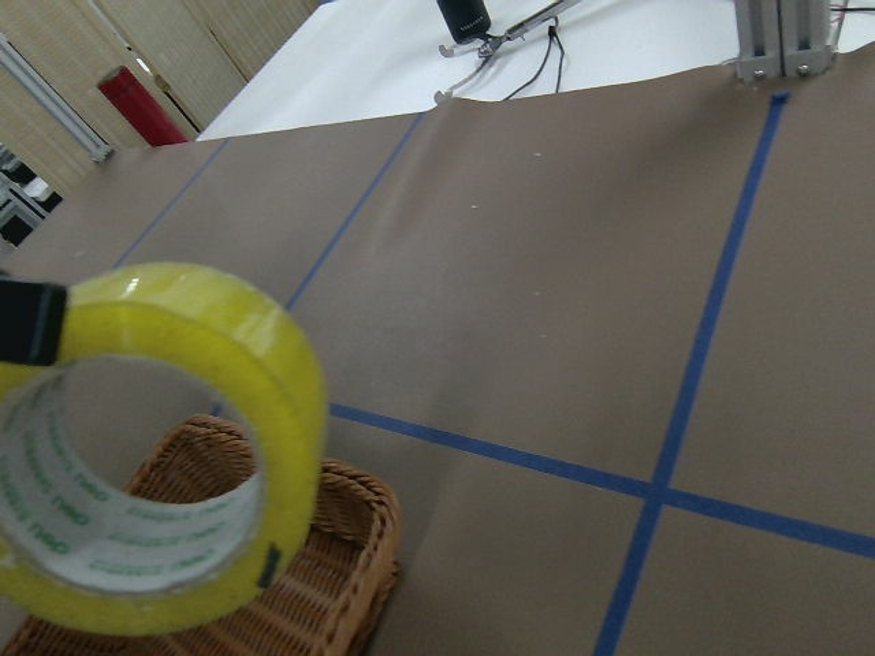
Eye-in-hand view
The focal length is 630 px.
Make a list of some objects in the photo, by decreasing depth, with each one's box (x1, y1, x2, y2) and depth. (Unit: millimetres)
- red cylinder: [97, 67, 189, 146], 1131 mm
- brown wicker basket: [3, 415, 399, 656], 396 mm

